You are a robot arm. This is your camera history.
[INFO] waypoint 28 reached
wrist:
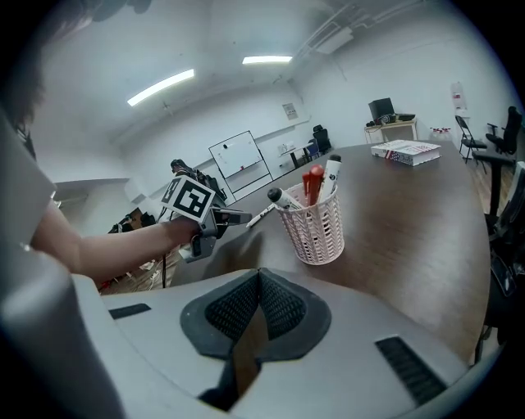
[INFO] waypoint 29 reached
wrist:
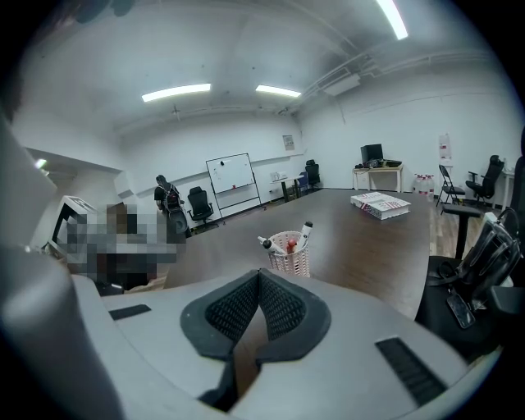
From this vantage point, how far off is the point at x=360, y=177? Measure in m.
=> Maybe 2.8 m.
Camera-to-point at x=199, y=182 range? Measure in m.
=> 3.1 m or so.
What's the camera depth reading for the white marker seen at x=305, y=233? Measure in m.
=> Estimated at 0.2 m.
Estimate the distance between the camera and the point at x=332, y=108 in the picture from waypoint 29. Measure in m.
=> The camera is 2.9 m from the point at x=332, y=108 in the picture from waypoint 29.
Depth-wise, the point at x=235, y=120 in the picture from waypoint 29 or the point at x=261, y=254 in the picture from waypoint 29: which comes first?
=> The point at x=261, y=254 in the picture from waypoint 29 is nearer.
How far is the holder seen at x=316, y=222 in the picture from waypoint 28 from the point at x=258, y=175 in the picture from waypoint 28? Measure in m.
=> Looks like 3.5 m.
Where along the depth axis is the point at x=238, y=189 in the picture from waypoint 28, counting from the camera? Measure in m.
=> 3.4 m, roughly.
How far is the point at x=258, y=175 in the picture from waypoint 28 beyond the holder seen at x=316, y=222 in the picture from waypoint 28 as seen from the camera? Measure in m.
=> by 3.4 m
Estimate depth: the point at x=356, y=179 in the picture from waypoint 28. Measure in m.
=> Close to 0.3 m.
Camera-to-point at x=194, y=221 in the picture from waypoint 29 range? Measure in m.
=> I'd say 3.2 m.
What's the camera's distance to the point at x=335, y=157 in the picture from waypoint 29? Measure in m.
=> Approximately 3.4 m.
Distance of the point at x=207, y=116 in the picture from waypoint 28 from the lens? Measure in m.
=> It's 2.8 m away.
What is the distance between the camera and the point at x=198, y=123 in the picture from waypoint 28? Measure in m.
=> About 2.7 m.
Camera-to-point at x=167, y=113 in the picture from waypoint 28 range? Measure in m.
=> It's about 2.3 m away.
